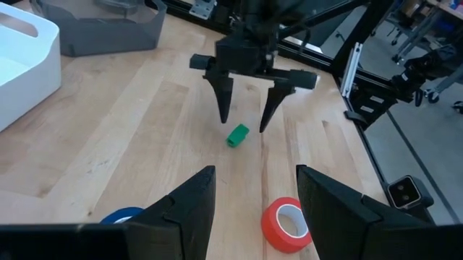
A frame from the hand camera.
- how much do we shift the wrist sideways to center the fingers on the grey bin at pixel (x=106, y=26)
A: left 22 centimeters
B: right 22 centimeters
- A
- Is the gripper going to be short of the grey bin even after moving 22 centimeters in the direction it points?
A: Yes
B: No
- A
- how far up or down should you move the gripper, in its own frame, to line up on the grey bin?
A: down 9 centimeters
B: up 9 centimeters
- B
